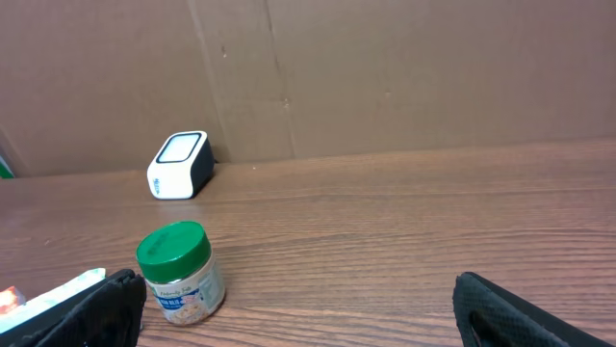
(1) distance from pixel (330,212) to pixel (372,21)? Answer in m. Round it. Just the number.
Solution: 0.33
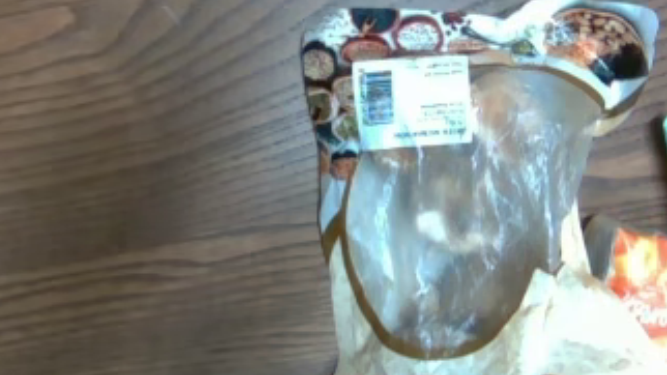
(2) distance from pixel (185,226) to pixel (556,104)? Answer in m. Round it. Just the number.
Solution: 0.17
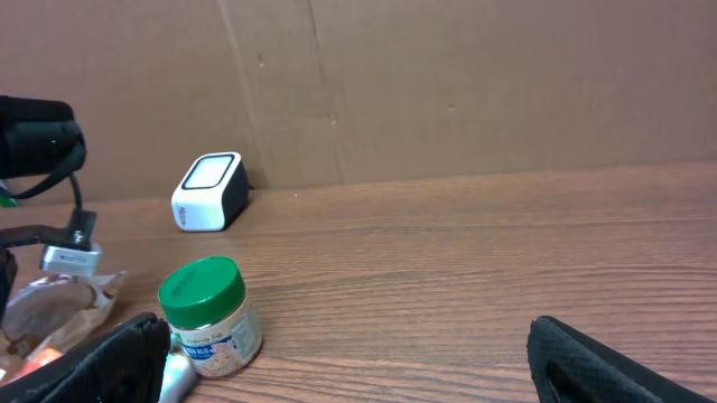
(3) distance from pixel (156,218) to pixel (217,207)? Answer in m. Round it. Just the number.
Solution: 0.18
